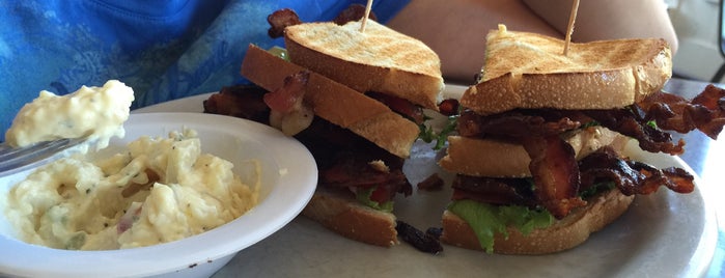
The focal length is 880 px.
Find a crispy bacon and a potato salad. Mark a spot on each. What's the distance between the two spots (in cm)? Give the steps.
Crispy bacon: pixel (587, 178), depth ~ 42.3 cm
Potato salad: pixel (130, 197), depth ~ 40.0 cm
Offset in the image plane ~ 21.4 cm
Depth offset = 42.3 - 40.0 = 2.3 cm
Total distance = sqrt(offset in the image plane**2 + depth offset**2) = sqrt(21.4**2 + 2.3**2) = 21.5 cm
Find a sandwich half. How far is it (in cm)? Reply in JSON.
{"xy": [343, 115], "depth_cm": 44.1}
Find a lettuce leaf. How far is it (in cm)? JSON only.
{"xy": [499, 219], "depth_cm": 42.2}
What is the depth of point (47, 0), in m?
0.524
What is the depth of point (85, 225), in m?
0.382
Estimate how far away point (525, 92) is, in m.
0.410
